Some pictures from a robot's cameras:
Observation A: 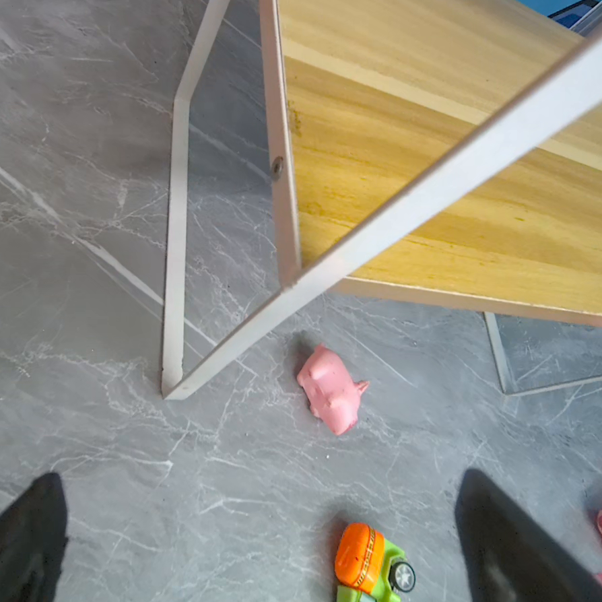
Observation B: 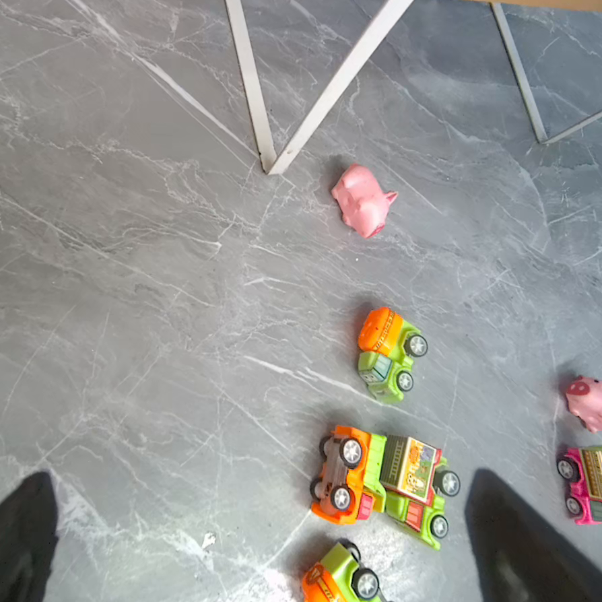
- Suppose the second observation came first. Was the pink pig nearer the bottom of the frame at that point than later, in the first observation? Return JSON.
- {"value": "no"}
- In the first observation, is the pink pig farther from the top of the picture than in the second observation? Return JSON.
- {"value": "yes"}
